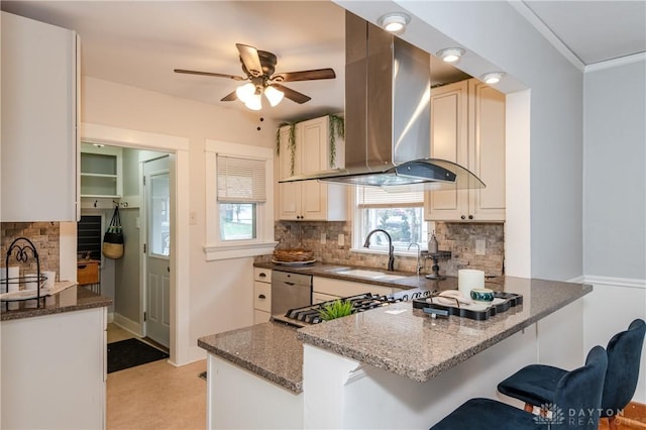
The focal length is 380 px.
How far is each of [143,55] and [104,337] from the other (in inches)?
74.8

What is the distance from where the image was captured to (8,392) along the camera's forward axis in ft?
6.39

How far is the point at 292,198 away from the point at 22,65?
8.89ft

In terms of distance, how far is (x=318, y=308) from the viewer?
212cm

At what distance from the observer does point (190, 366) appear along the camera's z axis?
144 inches

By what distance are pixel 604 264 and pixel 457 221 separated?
1.14 meters

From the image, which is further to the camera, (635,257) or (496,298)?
(635,257)

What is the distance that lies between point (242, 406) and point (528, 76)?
2.31m

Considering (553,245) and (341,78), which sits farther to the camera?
(341,78)

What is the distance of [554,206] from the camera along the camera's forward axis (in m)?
2.59

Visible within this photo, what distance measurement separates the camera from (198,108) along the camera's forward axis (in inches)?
150

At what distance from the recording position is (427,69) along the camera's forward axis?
6.93ft

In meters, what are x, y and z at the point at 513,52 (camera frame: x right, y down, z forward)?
(1.03, -0.88, 2.08)

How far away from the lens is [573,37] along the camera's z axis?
2.45 meters

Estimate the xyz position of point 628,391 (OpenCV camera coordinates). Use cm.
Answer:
(136, 78, 171)

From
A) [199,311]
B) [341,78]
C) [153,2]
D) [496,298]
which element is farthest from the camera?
[199,311]

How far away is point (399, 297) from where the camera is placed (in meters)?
2.31

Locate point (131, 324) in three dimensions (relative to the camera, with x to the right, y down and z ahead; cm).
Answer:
(-239, 137, 480)

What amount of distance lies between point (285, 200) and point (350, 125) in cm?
242

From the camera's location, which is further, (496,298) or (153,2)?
(153,2)

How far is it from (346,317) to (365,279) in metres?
1.73

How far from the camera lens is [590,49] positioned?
2.64 m

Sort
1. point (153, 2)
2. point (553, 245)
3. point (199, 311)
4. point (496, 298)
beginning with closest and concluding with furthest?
point (496, 298), point (153, 2), point (553, 245), point (199, 311)
